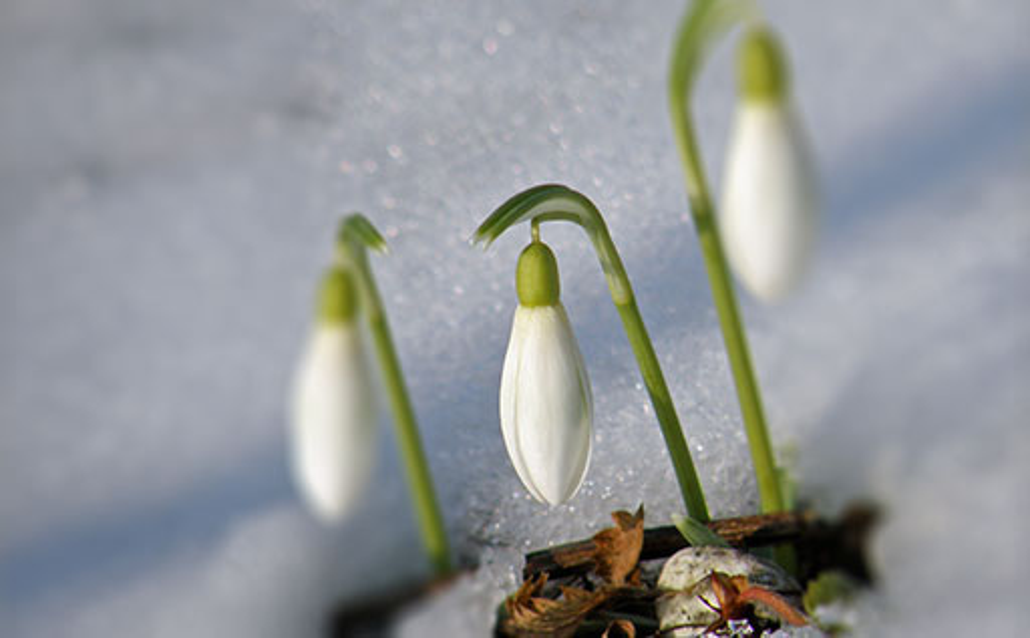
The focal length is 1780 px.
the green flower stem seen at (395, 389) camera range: 23.7 cm
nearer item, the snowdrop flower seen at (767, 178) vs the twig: the snowdrop flower
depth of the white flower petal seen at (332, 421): 19.0 cm
